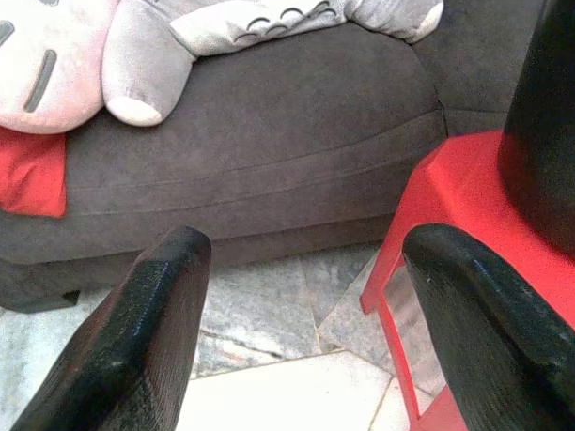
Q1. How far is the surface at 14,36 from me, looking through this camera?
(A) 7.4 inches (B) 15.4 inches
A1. B

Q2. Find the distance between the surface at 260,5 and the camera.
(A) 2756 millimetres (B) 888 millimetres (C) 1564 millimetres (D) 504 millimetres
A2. D

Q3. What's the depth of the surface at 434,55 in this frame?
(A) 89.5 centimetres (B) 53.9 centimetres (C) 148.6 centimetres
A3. B

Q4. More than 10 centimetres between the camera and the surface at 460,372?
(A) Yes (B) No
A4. B

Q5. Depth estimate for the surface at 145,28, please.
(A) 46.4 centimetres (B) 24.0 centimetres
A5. A

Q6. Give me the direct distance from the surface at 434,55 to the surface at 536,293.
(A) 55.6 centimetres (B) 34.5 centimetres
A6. A

